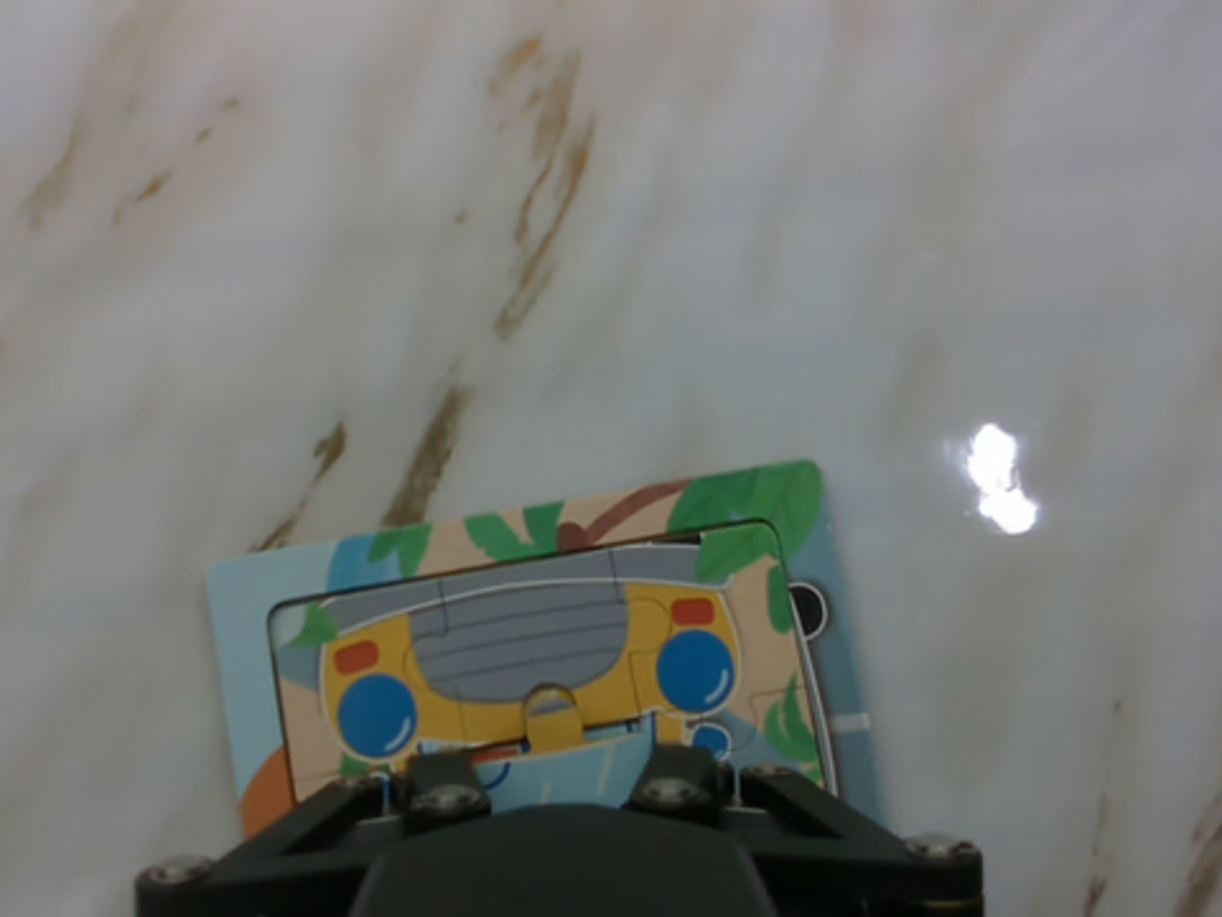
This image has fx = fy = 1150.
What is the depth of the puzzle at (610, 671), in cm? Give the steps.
Real size ~ 14.5 cm
Opposite edges: (229, 732), (845, 635)
Size in the image = sqrt((845 - 229)**2 + (732 - 635)**2) = 624 px
Depth = focal length * real size / size in the image = 1150 * 14.5 / 624 = 26.7 cm
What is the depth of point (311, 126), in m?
0.28
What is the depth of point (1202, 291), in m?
0.28
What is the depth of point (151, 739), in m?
0.27
